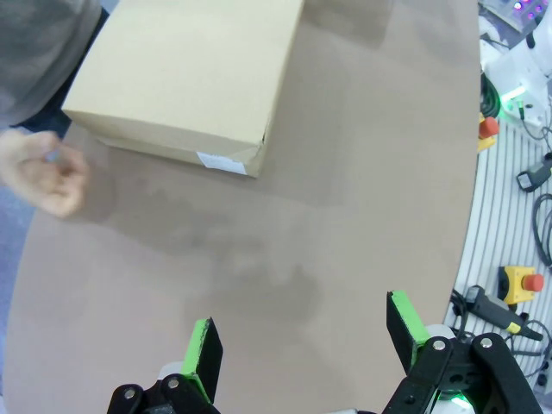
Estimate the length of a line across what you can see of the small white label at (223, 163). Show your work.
Actual size ~ 5.4 cm
Edge pixels: (199, 159), (244, 167)
Apparent size = sqrt((244 - 199)**2 + (167 - 159)**2) = 46 px
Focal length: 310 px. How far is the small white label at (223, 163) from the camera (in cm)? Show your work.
Distance from the camera = focal length * actual size / apparent size = 310 * 5.4 / 46 = 36.4 cm
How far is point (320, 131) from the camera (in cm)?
40.9
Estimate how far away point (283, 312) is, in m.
0.372
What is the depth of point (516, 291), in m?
0.491
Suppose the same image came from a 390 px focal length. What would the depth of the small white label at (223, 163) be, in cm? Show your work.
Distance from the camera = focal length * actual size / apparent size = 390 * 5.4 / 46 = 45.8 cm
